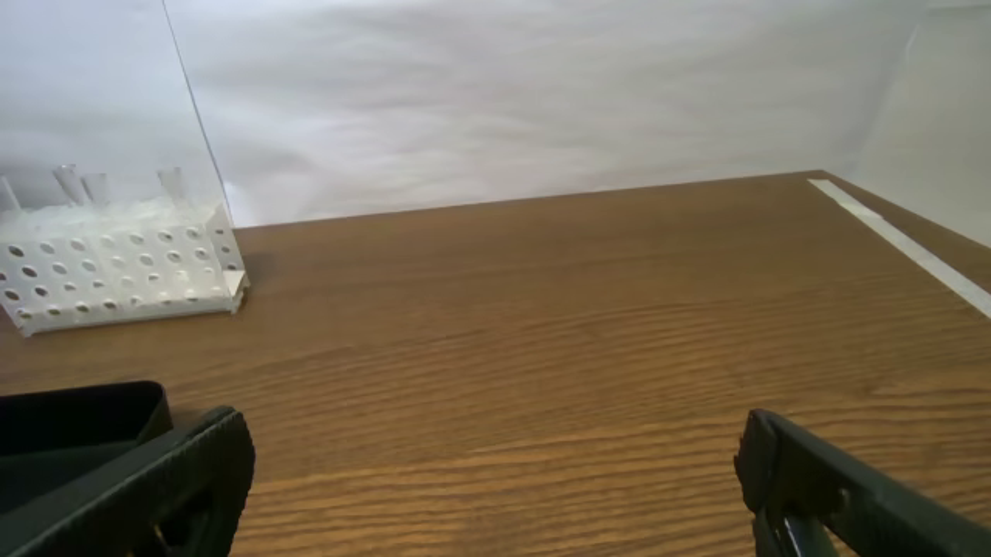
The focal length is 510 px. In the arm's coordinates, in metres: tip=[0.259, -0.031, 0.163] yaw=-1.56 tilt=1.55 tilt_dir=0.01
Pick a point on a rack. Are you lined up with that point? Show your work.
Rack: pixel (118, 265)
Where the gripper would land if lowered straight down: below the picture
Error right in the picture: about -0.321 m
Error up in the picture: about 0.291 m
Picture right, in the arm's axes = (cos(yaw), sin(yaw)) = (cos(-1.56), sin(-1.56)) = (0.011, -1.000)
Picture up, in the arm's axes = (-sin(yaw), cos(yaw)) = (1.000, 0.011)
Move = error right * picture right + error up * picture up = -0.321 * (0.011, -1.000) + 0.291 * (1.000, 0.011) = (0.287, 0.324) m
Goal = tip + move = (0.259, -0.031) + (0.287, 0.324) = (0.546, 0.293) m
Length of the move = sqrt(0.287^2 + 0.324^2) = 0.433 m
Lined up (within 0.02 m)? 0.433 >= 0.02, so no
